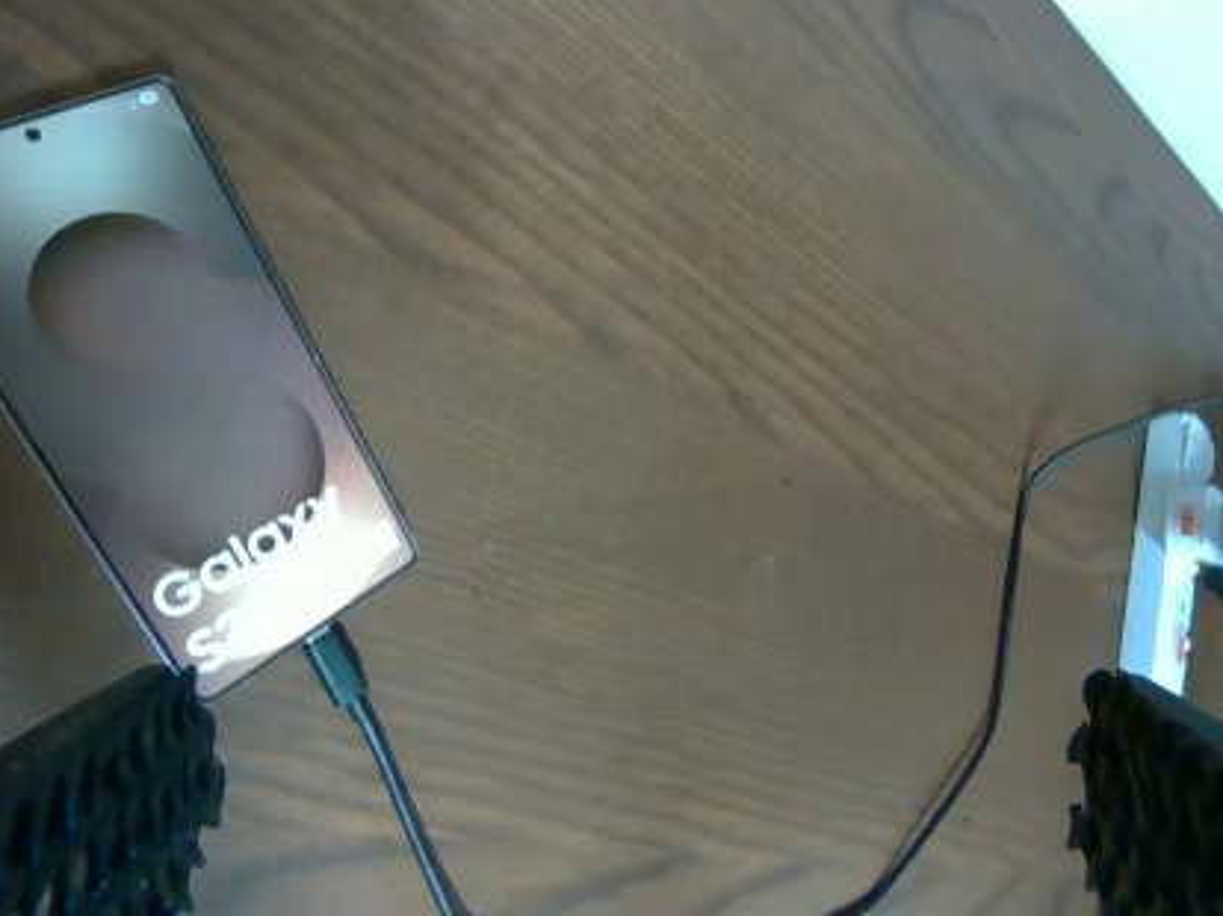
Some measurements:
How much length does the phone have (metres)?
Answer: Probably 0.157m.
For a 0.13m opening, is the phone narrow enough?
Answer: yes
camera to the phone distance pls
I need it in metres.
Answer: The depth is 0.248m.
